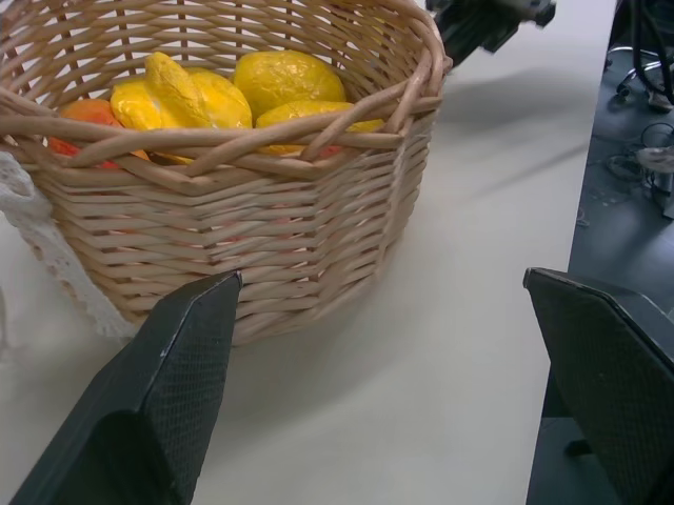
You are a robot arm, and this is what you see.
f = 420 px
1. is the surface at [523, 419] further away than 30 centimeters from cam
no
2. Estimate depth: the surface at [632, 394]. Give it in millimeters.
That's 66 millimeters.
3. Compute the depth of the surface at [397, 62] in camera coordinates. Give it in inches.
Roughly 8.5 inches.
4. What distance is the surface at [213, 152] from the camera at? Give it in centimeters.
Roughly 11.2 centimeters from the viewpoint.
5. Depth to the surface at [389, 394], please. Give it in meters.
The surface at [389, 394] sits about 0.184 meters away.
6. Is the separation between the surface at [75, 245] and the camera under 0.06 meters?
no
